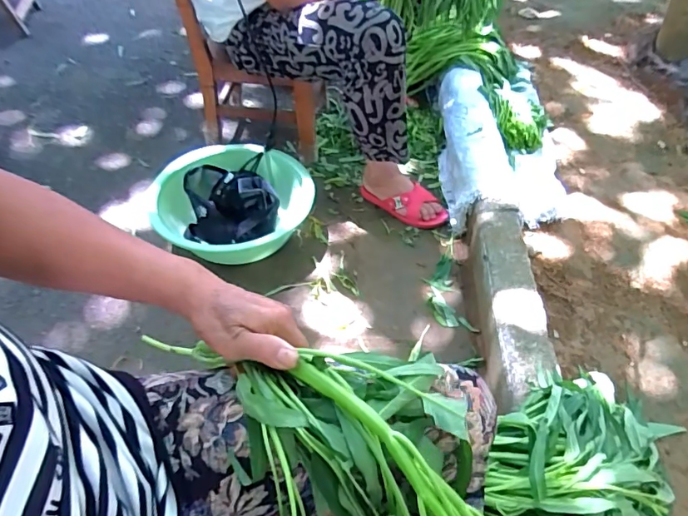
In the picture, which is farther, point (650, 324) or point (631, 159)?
point (631, 159)

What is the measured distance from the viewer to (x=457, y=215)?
3.609ft

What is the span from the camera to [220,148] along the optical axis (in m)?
1.151

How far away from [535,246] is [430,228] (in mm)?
245

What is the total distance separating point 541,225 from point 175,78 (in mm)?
1240

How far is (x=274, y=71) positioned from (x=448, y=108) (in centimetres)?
49.8

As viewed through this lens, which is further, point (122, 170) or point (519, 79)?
point (519, 79)

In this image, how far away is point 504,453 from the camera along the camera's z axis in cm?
60.9

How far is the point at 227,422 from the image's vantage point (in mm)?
380

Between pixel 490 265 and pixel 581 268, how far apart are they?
0.925 ft

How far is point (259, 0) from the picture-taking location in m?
0.991

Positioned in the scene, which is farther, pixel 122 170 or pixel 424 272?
pixel 122 170

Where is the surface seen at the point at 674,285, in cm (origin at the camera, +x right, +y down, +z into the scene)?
(72.3, 6.2, 97.2)

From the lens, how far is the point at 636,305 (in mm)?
945

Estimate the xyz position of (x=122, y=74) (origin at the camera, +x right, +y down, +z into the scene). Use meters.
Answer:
(-0.715, -0.596, 1.608)

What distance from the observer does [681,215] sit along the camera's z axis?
1.121 m

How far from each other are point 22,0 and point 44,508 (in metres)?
2.238

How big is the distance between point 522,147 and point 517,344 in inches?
27.29

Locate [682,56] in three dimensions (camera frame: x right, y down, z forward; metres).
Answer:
(1.073, -0.636, 1.429)

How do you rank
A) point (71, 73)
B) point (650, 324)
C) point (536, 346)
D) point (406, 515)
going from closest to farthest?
point (406, 515) → point (536, 346) → point (650, 324) → point (71, 73)

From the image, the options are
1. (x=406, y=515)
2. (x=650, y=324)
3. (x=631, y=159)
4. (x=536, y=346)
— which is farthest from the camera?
(x=631, y=159)

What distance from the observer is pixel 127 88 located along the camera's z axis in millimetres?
1532

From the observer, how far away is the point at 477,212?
3.292ft
